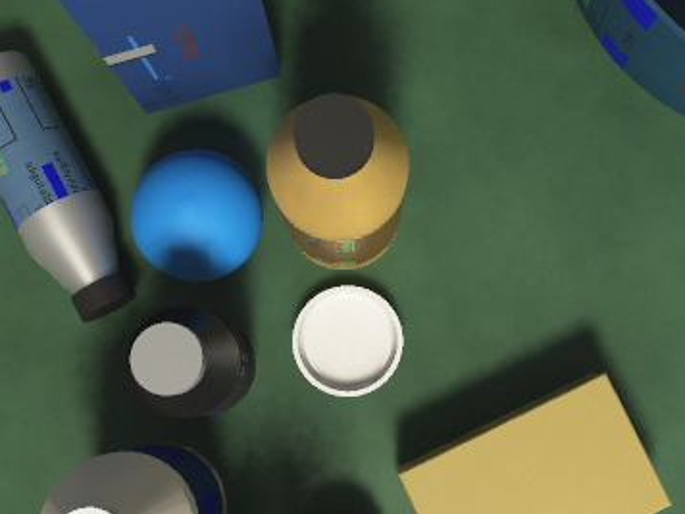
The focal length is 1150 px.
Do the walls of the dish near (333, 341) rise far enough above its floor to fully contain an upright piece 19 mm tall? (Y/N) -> N
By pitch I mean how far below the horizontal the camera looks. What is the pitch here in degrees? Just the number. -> 83
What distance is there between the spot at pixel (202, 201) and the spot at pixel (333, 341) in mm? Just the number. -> 108
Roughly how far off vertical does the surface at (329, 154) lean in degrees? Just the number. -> 90
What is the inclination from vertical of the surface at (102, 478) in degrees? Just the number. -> 32
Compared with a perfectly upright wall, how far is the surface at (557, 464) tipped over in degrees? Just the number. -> 90
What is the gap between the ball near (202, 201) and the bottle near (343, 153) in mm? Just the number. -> 10
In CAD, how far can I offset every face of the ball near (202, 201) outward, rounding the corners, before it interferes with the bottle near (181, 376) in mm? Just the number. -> 17
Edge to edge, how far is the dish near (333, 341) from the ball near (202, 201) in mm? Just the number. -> 39
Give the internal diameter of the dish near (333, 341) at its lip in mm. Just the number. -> 52
